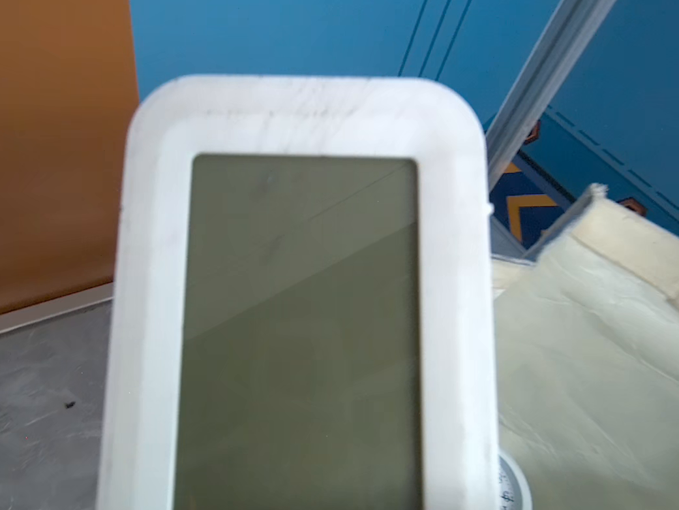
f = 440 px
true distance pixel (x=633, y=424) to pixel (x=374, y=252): 0.398 metres
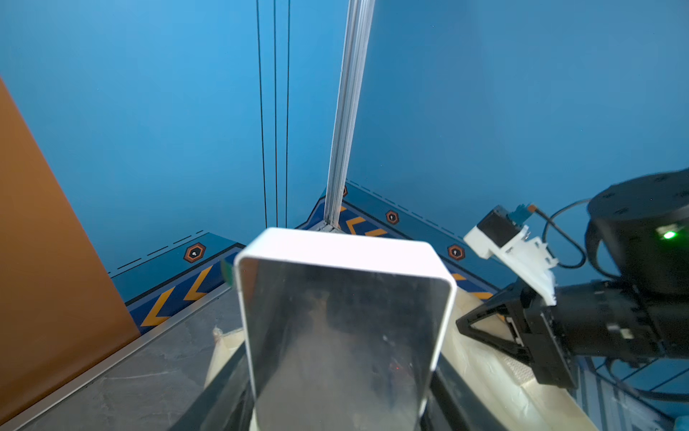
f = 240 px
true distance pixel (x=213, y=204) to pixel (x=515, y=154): 0.646 metres
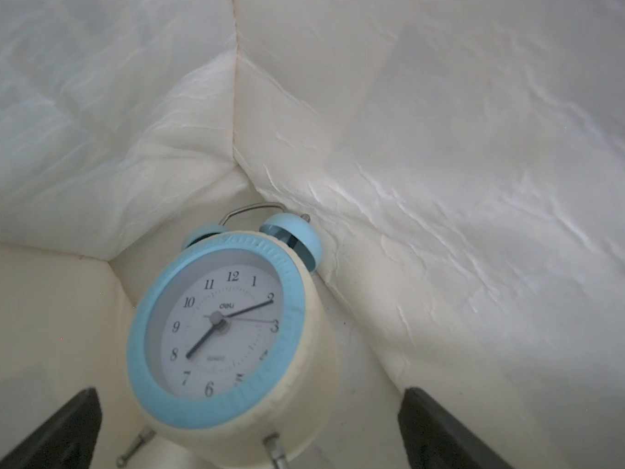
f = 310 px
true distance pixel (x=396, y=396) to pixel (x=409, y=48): 0.162 metres
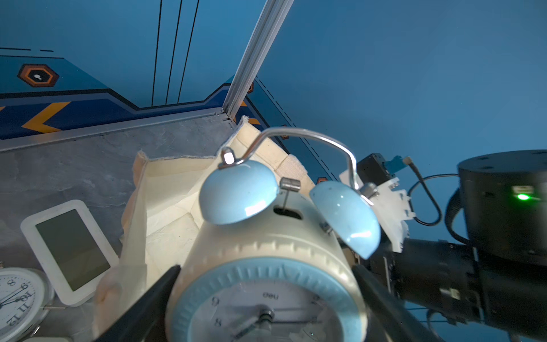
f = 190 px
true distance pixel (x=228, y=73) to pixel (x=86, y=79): 0.351 metres
